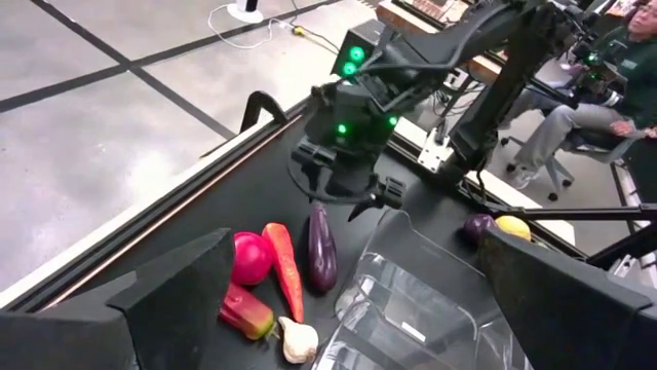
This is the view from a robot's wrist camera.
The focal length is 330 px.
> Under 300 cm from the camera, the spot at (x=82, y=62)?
Yep.
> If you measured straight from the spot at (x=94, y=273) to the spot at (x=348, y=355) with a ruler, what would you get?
337 mm.
